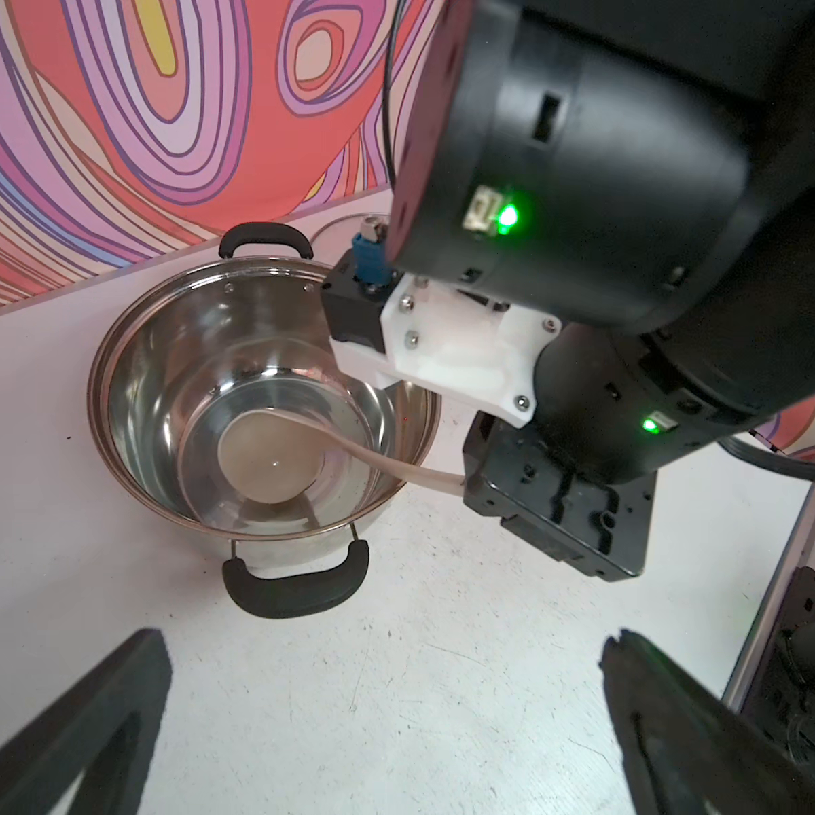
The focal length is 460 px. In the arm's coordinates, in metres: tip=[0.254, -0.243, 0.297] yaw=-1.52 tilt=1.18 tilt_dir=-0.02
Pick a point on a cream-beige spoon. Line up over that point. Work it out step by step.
Cream-beige spoon: at (270, 456)
Going straight down, the gripper lands at: (313, 766)
Offset right in the image ≈ -0.065 m
Offset up in the image ≈ 0.223 m
Image right, in the arm's axes = (cos(yaw), sin(yaw)) = (cos(-1.52), sin(-1.52)) = (0.051, -0.999)
Image up, in the arm's axes = (-sin(yaw), cos(yaw)) = (0.999, 0.051)
Move = offset right × image right + offset up × image up = -0.065 × (0.051, -0.999) + 0.223 × (0.999, 0.051) = (0.219, 0.076) m
Goal = tip + move = (0.254, -0.243) + (0.219, 0.076) = (0.473, -0.167) m
Length of the move = √(0.219² + 0.076²) = 0.232 m
Lined up before moving (within 0.02 m)? 0.232 ≥ 0.02, so no
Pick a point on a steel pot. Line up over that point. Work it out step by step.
Steel pot: at (119, 352)
Going straight down, the gripper lands at: (313, 766)
Offset right in the image ≈ -0.168 m
Offset up in the image ≈ 0.211 m
Image right, in the arm's axes = (cos(yaw), sin(yaw)) = (cos(-1.52), sin(-1.52)) = (0.051, -0.999)
Image up, in the arm's axes = (-sin(yaw), cos(yaw)) = (0.999, 0.051)
Move = offset right × image right + offset up × image up = -0.168 × (0.051, -0.999) + 0.211 × (0.999, 0.051) = (0.202, 0.179) m
Goal = tip + move = (0.254, -0.243) + (0.202, 0.179) = (0.456, -0.064) m
Length of the move = √(0.202² + 0.179²) = 0.270 m
Lined up before moving (within 0.02 m)? 0.270 ≥ 0.02, so no
